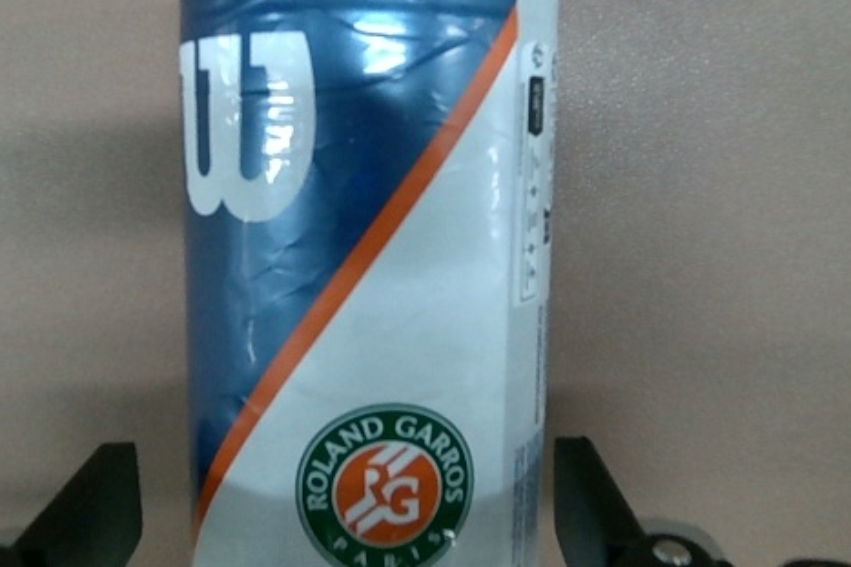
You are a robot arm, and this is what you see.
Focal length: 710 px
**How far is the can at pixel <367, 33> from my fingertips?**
0.101 m.

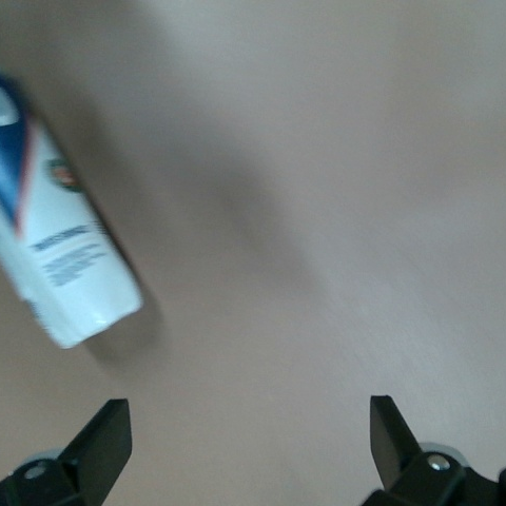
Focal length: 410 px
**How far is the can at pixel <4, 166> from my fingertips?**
0.238 m.

